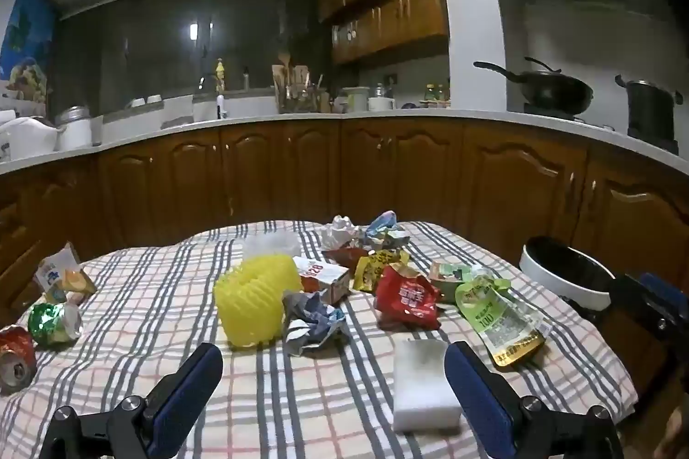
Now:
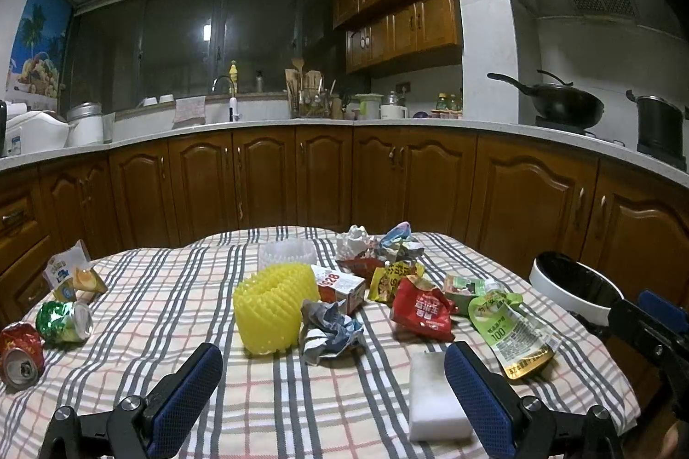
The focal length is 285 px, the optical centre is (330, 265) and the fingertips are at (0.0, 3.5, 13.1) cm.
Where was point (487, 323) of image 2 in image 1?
[474, 309]
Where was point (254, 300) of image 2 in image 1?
[234, 292]
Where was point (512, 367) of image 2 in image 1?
[501, 354]
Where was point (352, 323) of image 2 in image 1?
[335, 313]
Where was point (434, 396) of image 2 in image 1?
[419, 385]
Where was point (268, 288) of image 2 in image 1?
[248, 280]
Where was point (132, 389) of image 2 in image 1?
[119, 385]
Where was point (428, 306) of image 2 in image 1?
[413, 293]
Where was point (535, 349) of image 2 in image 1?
[525, 334]
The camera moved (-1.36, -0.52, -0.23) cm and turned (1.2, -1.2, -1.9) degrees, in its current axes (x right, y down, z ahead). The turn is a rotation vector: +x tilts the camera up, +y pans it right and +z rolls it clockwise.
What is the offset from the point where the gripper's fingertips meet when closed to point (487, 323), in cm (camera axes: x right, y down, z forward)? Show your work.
In image 1: (474, 309)
Lens distortion: too large to triangulate
Depth by eye: about 28.2 cm
Right of the camera: about 17.8 cm
Down from the camera: about 6.6 cm
Offset = (right, down, depth) - fingertips = (17.8, 6.6, 28.2) - (0.0, 3.5, 13.1) = (17.8, 3.1, 15.1) cm
Between the fingers? no
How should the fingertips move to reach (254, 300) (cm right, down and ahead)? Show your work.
In image 1: (234, 292)
Lens distortion: too large to triangulate
Depth by eye: about 25.8 cm
Right of the camera: about -7.1 cm
Down from the camera: about 3.3 cm
Offset = (right, down, depth) - fingertips = (-7.1, 3.3, 25.8) - (0.0, 3.5, 13.1) = (-7.1, -0.2, 12.7) cm
Between the fingers? no
